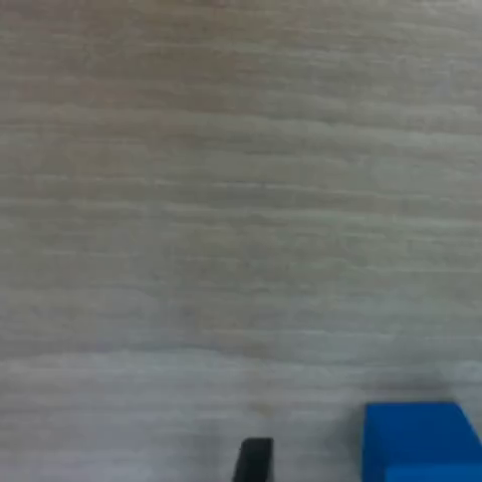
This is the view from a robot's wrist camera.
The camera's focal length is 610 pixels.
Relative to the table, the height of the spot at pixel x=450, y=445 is 2 cm.
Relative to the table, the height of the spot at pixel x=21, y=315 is 0 cm.
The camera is 14 cm above the table.
